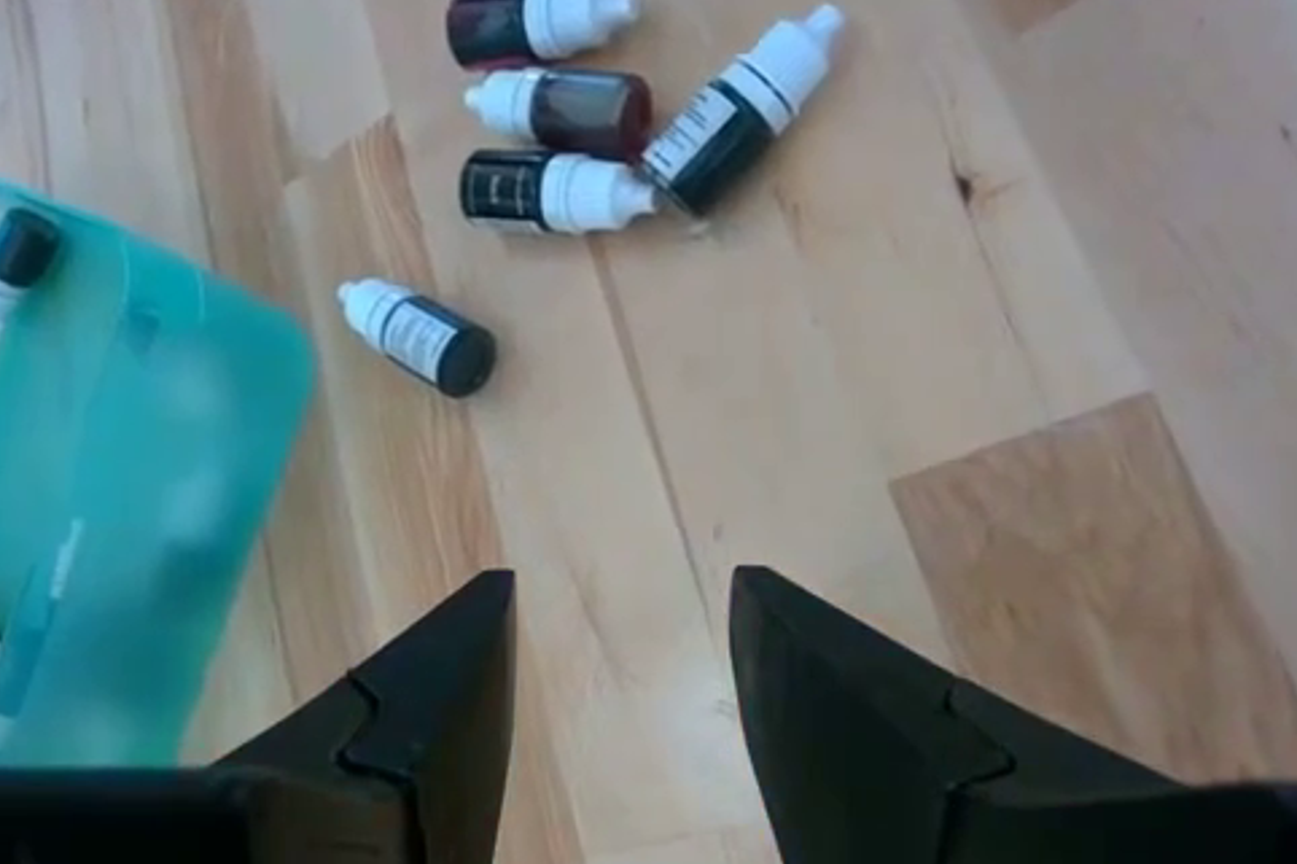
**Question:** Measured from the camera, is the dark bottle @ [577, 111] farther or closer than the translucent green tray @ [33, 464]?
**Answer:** closer

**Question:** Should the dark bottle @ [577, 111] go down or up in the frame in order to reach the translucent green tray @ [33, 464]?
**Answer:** down

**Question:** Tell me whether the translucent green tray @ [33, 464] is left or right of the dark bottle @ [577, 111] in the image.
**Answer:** left

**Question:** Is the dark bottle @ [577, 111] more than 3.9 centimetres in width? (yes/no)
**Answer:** no

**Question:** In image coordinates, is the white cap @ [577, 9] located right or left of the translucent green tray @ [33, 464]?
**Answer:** right

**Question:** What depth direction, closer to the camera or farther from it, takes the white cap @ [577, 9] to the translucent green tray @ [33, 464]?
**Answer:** farther

